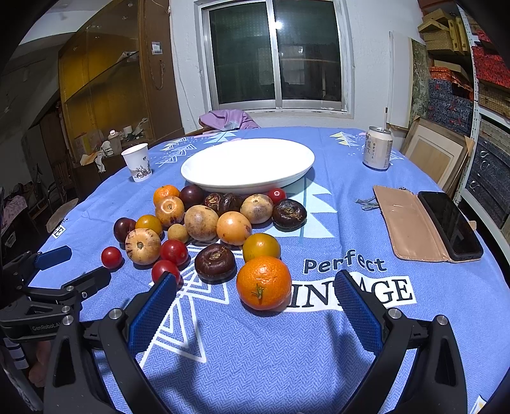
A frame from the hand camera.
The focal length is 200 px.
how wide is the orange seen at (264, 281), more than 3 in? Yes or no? no
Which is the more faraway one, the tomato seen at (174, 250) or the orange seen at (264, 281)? the tomato
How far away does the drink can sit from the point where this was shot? 13.2 in
